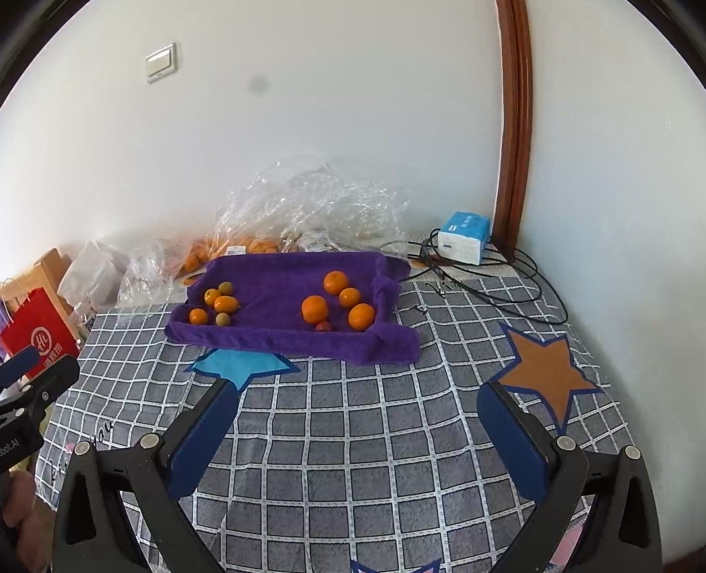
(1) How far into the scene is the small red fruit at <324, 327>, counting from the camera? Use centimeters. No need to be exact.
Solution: 38 centimetres
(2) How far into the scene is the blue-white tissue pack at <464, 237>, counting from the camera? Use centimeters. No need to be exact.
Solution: 50 centimetres
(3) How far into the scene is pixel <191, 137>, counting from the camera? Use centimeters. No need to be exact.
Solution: 51 centimetres
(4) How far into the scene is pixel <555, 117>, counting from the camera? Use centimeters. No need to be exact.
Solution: 37 centimetres
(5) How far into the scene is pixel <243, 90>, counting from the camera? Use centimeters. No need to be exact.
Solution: 47 centimetres
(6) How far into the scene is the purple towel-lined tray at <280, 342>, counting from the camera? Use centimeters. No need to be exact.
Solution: 36 centimetres
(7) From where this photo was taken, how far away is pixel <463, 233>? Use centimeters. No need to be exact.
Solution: 50 centimetres
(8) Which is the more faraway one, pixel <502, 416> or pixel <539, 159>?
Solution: pixel <539, 159>
